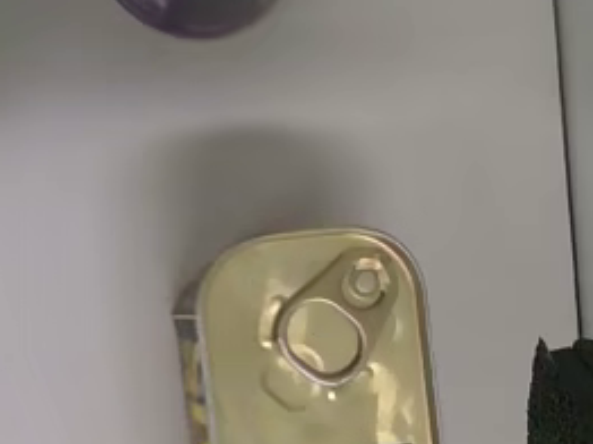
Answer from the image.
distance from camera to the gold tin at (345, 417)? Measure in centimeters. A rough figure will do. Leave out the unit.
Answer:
19
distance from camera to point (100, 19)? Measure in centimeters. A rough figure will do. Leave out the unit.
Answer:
25
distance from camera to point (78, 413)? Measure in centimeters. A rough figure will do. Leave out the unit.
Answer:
24
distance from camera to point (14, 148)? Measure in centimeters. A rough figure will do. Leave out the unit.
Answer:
24
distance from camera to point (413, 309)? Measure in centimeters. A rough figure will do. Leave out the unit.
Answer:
19
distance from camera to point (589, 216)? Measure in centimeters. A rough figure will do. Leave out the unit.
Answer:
29
